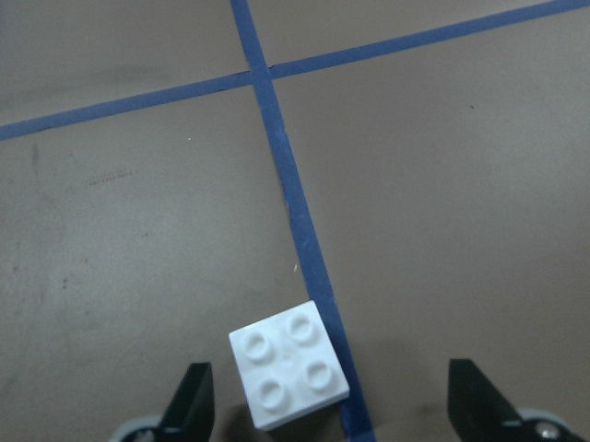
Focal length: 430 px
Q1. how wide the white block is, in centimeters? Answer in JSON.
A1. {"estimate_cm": 3.0}

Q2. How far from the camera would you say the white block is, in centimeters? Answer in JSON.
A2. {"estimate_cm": 13.6}

